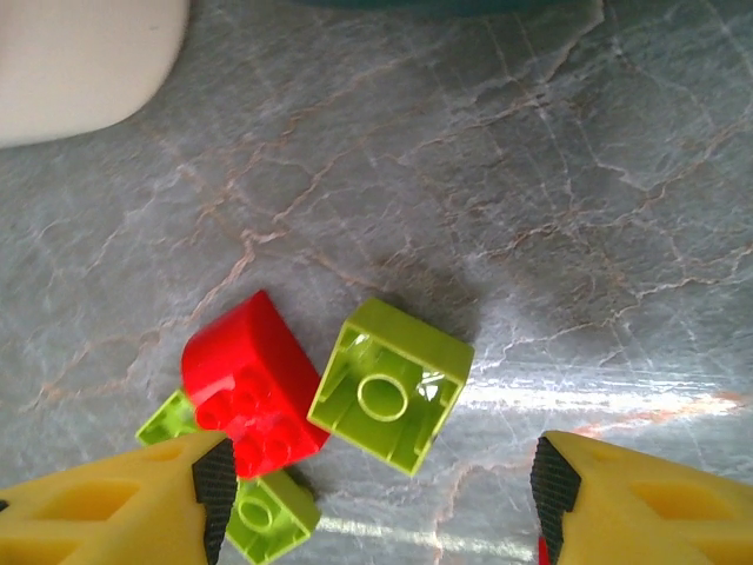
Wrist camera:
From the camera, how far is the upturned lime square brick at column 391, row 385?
11.7 centimetres

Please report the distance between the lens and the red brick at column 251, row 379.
12.8 centimetres

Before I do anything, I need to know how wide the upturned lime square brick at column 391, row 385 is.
3.2 centimetres

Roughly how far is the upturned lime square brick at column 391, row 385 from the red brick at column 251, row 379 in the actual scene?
4.0 centimetres

